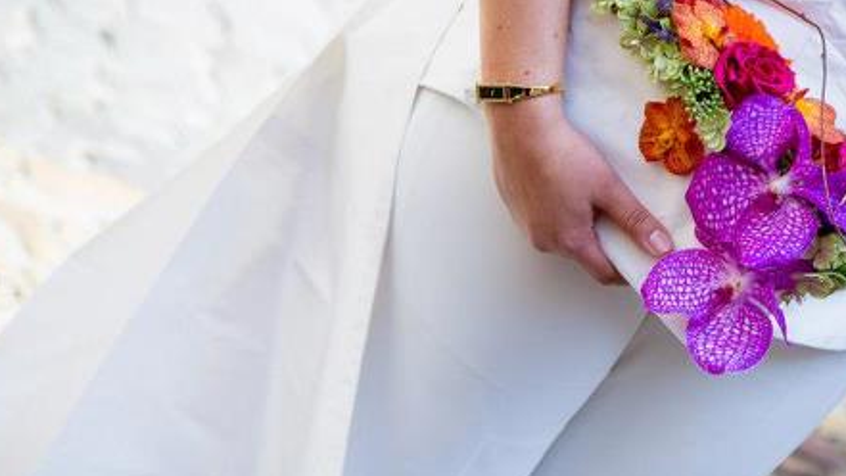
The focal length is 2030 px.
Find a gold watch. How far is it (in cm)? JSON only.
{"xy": [513, 91], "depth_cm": 133.7}
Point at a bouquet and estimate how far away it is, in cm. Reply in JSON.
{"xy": [739, 150], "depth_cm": 129.1}
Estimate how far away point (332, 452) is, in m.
1.454
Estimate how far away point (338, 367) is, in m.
1.463
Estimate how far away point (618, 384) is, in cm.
147.6
